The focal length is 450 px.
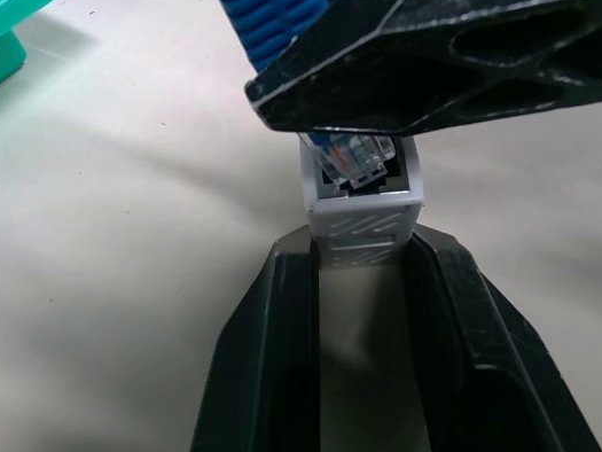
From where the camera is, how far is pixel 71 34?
0.590 feet

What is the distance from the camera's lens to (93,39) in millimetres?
176

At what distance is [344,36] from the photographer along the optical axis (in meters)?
0.05

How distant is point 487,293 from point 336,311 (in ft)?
0.12

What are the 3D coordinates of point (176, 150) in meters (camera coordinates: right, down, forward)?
(-0.036, -0.022, 0.133)

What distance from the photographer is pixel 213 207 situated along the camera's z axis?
0.12 metres

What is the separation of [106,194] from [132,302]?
3.6 cm

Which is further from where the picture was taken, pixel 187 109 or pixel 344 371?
pixel 187 109

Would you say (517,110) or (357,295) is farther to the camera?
(357,295)

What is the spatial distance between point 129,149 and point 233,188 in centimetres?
3.8

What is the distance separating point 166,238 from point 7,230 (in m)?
0.05

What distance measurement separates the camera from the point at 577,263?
0.10 metres

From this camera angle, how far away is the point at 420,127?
0.06 meters

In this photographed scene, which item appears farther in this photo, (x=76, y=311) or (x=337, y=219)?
(x=76, y=311)

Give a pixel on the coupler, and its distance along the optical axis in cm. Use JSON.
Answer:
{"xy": [361, 208], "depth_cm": 7.6}

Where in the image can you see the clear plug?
(352, 155)

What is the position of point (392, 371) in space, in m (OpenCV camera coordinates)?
(0.018, 0.029, 0.089)

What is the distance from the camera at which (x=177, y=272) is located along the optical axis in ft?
0.36

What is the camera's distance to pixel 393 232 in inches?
3.27
